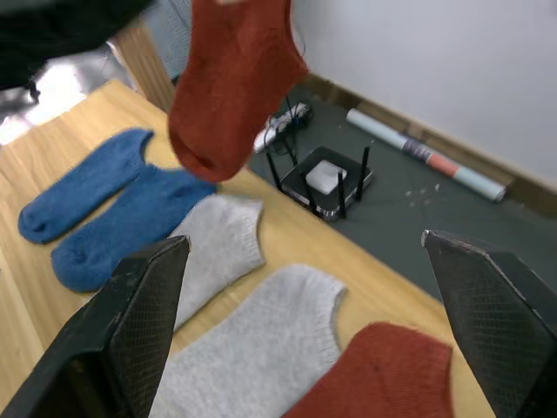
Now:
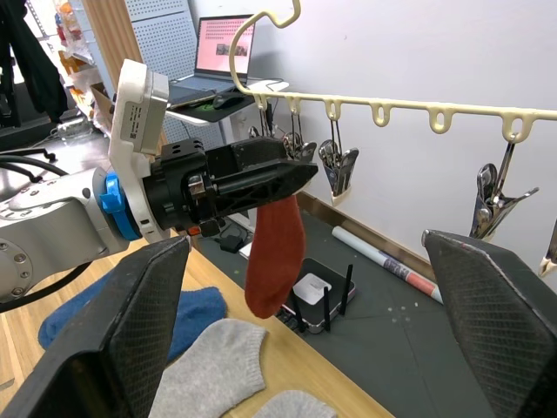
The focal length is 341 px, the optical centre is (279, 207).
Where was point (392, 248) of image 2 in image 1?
[414, 130]
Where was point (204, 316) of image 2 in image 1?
[192, 194]
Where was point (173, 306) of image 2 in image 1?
on the gripper
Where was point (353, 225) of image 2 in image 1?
[371, 107]
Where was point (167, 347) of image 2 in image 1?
on the gripper
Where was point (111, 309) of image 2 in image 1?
on the gripper
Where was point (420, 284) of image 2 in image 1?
[442, 166]
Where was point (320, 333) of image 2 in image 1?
[336, 221]
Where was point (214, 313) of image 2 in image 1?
[203, 189]
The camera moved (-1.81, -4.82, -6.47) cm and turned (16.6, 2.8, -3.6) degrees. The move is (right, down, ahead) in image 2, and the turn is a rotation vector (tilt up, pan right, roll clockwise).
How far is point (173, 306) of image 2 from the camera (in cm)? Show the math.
Same point in image 1: it moves with the camera, so can't triangulate
Depth by eye ≈ 9.0 cm
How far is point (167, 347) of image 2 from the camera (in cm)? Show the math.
Same point in image 1: it moves with the camera, so can't triangulate
Depth by eye ≈ 8.5 cm
